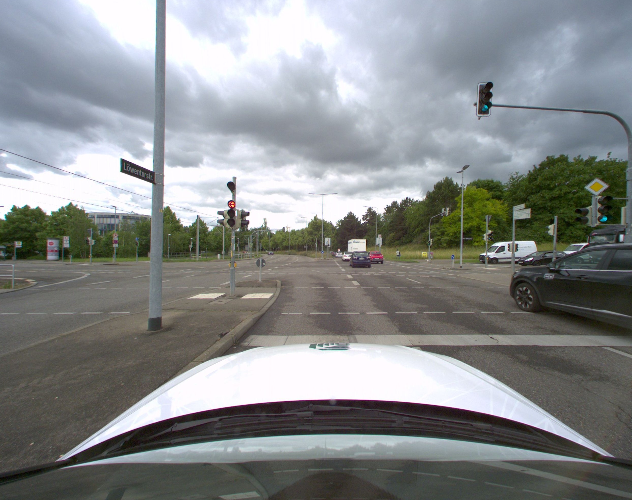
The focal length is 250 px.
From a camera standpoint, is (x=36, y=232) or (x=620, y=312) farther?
(x=36, y=232)

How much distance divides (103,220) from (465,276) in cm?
8959

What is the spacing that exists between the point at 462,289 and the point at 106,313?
36.1 feet

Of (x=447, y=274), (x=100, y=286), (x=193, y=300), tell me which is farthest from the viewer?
(x=447, y=274)

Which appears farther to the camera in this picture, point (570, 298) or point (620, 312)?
point (570, 298)

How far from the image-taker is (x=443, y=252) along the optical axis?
4403 cm

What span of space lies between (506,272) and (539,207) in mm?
38642

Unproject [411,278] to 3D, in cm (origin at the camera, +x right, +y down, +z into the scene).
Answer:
(498, 149, 1266)

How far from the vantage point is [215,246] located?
7916 cm

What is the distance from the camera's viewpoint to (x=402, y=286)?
10.0 metres

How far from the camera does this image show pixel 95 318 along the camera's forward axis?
598 cm

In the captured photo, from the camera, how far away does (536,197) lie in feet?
140

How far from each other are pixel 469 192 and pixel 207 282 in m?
49.6

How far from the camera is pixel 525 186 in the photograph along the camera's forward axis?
148 ft

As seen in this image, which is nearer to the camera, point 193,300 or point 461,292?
point 193,300

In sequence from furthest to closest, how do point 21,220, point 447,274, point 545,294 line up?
1. point 21,220
2. point 447,274
3. point 545,294

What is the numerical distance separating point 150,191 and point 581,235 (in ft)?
190

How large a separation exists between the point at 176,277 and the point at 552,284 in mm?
16884

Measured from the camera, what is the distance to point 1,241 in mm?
54060

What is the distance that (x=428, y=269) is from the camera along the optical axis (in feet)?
64.2

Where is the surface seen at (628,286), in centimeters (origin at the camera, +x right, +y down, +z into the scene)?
(503, 58, 376)

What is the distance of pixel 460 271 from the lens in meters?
17.5

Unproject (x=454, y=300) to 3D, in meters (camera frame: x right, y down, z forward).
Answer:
(4.14, 1.49, 7.24)
